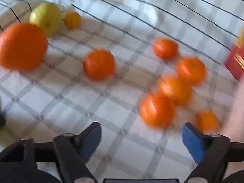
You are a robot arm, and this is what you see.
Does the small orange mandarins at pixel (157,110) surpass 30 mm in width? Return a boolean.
true
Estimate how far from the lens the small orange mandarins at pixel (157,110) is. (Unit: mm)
212
